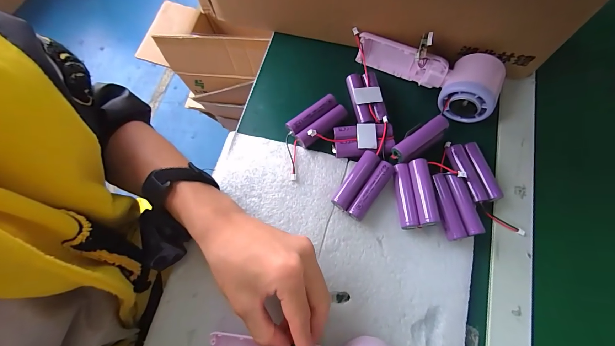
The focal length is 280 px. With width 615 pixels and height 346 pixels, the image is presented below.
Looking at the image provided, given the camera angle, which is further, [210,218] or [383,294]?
[383,294]

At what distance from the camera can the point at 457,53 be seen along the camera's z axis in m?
0.324

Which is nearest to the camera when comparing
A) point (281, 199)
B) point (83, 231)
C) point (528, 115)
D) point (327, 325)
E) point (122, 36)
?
point (83, 231)

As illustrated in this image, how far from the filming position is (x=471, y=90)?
290 millimetres

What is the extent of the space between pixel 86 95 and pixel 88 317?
0.646ft

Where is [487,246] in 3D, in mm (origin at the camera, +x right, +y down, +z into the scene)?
(185, 76, 287)

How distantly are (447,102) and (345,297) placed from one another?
0.775 feet

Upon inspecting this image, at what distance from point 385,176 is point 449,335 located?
155 millimetres

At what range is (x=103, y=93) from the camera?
0.306m

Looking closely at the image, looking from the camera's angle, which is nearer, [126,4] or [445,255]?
[445,255]

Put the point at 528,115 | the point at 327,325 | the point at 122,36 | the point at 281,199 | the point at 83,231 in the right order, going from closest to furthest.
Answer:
the point at 83,231 → the point at 327,325 → the point at 281,199 → the point at 528,115 → the point at 122,36

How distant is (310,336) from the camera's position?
0.697 feet

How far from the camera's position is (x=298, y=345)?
0.209 metres

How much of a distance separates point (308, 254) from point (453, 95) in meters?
0.232

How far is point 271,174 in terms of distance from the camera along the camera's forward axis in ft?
1.006

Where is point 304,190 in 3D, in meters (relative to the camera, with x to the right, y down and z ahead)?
(-0.003, 0.018, 0.299)

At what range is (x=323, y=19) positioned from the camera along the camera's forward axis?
32.9 centimetres

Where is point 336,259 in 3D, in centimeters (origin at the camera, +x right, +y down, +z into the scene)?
(2.8, 8.6, 27.7)

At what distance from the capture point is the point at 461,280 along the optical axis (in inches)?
10.52

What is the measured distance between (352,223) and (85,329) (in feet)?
0.836

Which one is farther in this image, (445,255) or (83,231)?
(445,255)

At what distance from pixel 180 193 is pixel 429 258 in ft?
0.797

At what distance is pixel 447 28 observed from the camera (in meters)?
0.301
